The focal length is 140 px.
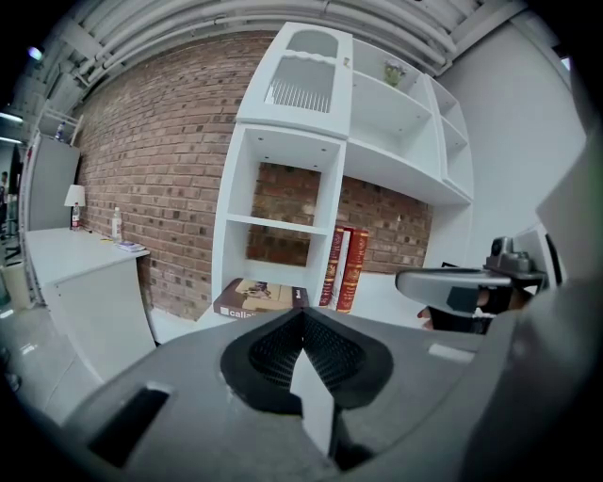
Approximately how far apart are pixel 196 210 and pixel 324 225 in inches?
24.27

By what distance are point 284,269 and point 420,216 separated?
843 millimetres

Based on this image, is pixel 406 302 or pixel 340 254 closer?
pixel 340 254

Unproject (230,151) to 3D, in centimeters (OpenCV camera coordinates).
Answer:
(-17.8, -21.7, 30.2)

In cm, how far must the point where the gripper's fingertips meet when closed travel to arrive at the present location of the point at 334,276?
33.0

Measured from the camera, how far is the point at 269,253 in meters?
0.649

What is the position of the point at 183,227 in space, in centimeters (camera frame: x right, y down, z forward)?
(-59.3, -5.2, 59.4)

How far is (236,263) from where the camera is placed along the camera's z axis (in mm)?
445

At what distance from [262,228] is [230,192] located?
0.325m

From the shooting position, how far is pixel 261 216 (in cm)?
62.3

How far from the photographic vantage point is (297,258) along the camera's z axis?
2.180 feet

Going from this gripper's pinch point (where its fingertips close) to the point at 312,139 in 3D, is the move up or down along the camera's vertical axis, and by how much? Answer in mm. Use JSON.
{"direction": "up", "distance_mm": 308}

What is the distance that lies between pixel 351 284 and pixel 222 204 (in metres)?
0.421

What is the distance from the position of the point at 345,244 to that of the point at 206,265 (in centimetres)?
64.9

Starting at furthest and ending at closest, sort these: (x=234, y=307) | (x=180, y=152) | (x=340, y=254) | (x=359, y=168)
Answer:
1. (x=180, y=152)
2. (x=359, y=168)
3. (x=340, y=254)
4. (x=234, y=307)

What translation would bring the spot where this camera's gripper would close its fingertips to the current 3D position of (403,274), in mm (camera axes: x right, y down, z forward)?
(94, -16, 13)

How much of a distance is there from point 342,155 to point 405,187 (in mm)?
411

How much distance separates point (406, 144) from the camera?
0.530 m

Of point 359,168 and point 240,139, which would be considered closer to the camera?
point 240,139

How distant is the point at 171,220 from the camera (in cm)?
58.2

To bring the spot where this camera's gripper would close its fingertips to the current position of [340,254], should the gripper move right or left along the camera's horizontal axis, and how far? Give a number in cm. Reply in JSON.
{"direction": "right", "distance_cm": 10.8}

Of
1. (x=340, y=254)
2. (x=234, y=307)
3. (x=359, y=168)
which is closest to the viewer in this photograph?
(x=234, y=307)

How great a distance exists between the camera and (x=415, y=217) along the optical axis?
0.704 m

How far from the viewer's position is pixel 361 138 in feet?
1.858

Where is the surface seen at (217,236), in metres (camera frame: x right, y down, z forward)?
(-0.210, -0.002, 0.324)

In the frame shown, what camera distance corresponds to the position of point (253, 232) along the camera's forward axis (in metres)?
0.631
